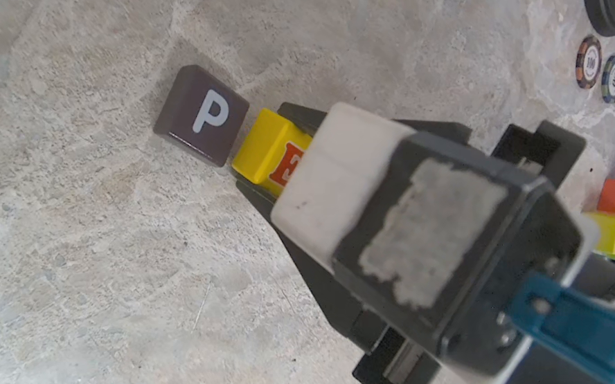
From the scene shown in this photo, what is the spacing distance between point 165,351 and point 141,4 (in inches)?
5.43

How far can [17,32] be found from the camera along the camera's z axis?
141 mm

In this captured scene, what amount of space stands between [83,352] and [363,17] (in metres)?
0.201

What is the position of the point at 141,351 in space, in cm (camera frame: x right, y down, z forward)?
(-7.2, 6.4, 19.3)

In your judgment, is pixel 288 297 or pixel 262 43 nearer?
pixel 262 43

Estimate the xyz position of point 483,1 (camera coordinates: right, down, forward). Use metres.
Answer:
(0.109, -0.115, 0.318)

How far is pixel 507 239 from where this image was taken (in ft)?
0.316

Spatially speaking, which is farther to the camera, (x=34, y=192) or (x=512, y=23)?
(x=512, y=23)

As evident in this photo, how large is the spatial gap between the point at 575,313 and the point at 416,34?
0.207 metres

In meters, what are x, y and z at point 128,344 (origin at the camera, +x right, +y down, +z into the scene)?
(-0.076, 0.060, 0.188)

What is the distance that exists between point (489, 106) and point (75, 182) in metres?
0.279

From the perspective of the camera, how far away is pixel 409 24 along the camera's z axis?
27.4cm

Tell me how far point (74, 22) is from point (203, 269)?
111 millimetres

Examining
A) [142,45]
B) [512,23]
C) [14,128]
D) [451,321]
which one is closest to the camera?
[451,321]

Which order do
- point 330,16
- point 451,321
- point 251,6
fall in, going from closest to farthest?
1. point 451,321
2. point 251,6
3. point 330,16

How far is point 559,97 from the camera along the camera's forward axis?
40.4 centimetres

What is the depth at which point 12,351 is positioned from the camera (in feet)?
0.515

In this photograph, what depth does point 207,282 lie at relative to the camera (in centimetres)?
21.0

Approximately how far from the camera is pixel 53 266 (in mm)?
162

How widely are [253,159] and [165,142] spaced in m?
0.039

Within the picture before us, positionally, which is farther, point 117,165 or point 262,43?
point 262,43

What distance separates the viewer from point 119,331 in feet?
0.605

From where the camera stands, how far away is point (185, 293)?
20.3 centimetres
